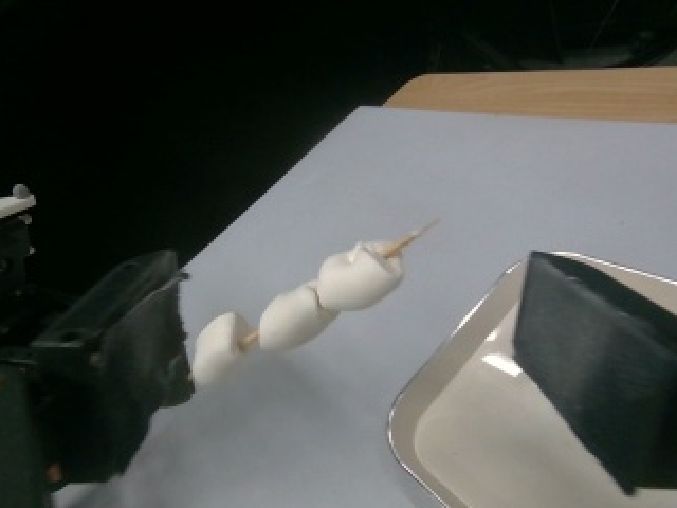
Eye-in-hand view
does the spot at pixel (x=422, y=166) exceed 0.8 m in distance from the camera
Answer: No.
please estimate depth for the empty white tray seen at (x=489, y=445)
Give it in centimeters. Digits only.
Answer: 23.2
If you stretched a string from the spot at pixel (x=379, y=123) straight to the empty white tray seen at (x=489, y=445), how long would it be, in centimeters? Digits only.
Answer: 38.2
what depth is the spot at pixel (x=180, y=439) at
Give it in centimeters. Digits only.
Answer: 32.8
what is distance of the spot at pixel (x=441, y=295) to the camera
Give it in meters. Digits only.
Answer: 0.314
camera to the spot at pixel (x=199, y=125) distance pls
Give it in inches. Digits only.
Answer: 42.2
